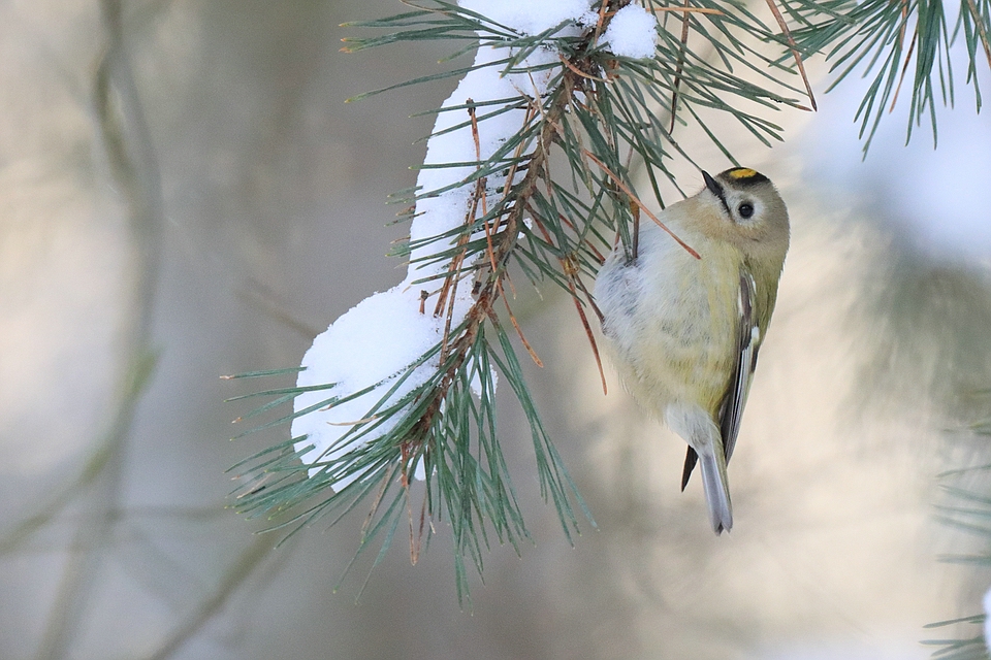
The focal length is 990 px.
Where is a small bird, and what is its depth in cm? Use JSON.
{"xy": [697, 316], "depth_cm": 23.3}
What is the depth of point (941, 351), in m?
0.265
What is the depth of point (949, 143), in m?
0.251
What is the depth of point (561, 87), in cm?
15.1
